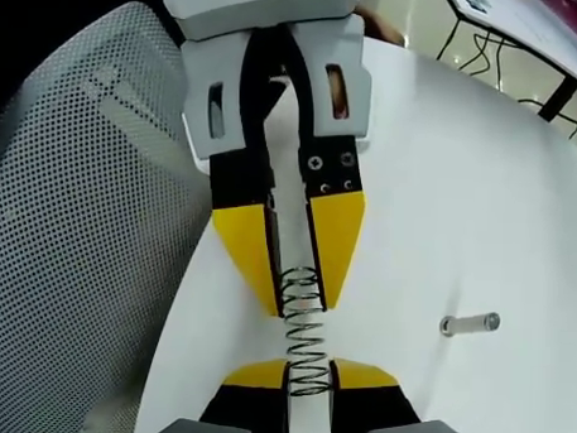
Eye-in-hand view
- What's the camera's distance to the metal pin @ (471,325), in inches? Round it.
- Approx. 5 inches.
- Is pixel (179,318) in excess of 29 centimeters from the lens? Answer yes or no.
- No.
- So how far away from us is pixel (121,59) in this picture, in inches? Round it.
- Approx. 5 inches.
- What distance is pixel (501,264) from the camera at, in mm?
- Approx. 182 millimeters.
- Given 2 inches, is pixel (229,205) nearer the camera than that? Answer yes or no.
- No.
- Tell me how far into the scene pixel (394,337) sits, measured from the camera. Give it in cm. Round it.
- Approx. 16 centimeters.
